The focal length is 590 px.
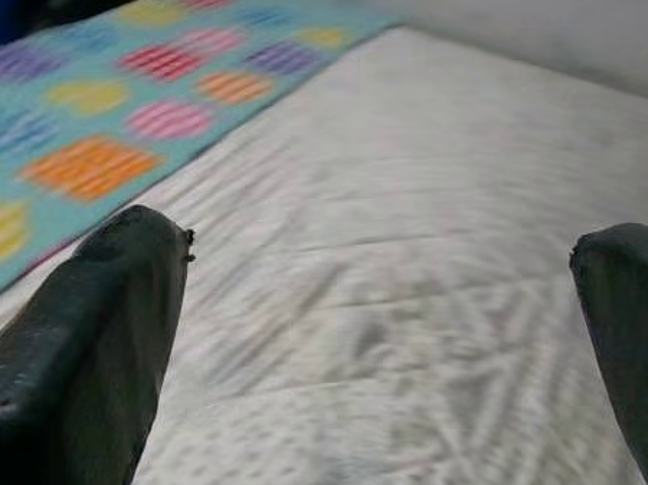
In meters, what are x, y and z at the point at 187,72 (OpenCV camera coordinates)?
(-0.243, -0.304, 1.048)

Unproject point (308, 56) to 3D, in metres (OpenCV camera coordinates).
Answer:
(-0.030, -0.373, 1.169)

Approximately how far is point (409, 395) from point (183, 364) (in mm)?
210

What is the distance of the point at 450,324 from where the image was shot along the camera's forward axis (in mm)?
629

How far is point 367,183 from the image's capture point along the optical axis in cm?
83.0

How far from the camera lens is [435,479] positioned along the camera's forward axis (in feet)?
1.594

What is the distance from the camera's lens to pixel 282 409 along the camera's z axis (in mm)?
522

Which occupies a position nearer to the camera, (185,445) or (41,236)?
(185,445)

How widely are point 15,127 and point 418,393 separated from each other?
2.227ft

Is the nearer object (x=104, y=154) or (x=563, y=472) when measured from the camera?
(x=563, y=472)

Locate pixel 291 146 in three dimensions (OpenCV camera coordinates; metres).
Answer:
(-0.048, -0.147, 0.892)

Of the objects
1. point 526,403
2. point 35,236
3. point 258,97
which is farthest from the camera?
point 258,97

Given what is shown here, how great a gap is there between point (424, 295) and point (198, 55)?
704 millimetres

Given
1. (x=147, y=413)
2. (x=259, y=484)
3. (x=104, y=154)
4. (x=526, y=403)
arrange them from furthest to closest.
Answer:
(x=104, y=154)
(x=526, y=403)
(x=259, y=484)
(x=147, y=413)

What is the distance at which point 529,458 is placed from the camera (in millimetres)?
511

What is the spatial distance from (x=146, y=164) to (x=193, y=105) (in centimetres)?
19.0

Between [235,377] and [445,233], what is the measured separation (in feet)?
1.136

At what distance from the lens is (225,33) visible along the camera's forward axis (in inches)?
47.50

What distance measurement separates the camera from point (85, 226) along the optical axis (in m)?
0.690

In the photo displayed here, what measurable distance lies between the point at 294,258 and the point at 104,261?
60.9 cm

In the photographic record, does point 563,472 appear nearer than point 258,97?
Yes

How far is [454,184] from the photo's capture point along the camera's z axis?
0.857 m

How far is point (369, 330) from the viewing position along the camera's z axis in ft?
1.993
